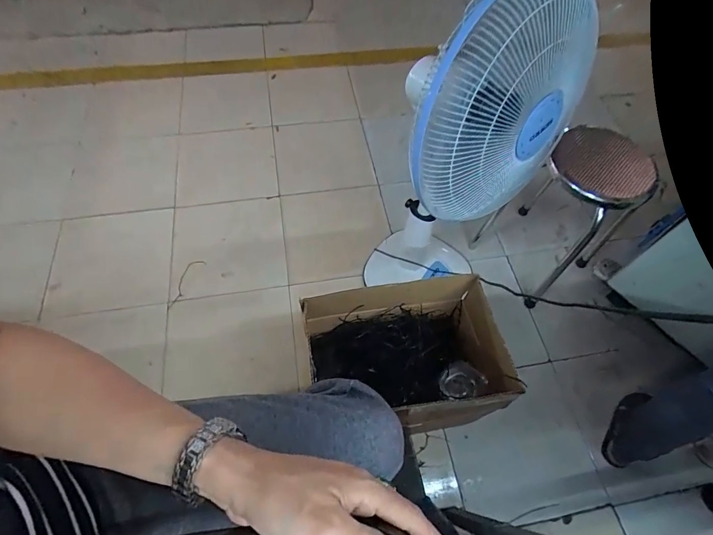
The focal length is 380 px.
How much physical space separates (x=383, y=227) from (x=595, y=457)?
3.206 ft

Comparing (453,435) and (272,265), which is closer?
(453,435)

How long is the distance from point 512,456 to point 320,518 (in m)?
1.074

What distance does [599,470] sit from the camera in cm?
108.7

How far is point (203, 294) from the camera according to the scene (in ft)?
4.346

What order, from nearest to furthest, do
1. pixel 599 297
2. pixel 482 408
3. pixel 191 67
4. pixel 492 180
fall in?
1. pixel 492 180
2. pixel 482 408
3. pixel 599 297
4. pixel 191 67

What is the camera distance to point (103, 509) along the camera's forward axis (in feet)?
1.126

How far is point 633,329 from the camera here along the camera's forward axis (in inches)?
46.91

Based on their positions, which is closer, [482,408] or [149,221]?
[482,408]

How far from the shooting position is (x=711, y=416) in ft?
2.499

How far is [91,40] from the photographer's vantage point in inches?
75.55

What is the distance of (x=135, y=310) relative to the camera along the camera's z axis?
1.276 metres

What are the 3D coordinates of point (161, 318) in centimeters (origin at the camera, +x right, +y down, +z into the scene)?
(-65.4, 17.0, 128.2)

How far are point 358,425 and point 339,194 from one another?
1222 millimetres

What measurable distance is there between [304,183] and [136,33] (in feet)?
3.837

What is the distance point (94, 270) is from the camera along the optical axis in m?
1.340

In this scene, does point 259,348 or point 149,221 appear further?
point 149,221

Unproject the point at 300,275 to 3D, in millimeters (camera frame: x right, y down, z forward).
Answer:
(-199, 30, 1365)

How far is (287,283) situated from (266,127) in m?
0.775

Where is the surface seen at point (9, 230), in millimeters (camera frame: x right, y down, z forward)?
(-1198, -126, 1320)

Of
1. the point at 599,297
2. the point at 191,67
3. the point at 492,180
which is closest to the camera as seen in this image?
the point at 492,180

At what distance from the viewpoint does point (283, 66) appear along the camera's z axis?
187.9cm

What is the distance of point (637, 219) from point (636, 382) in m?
0.600
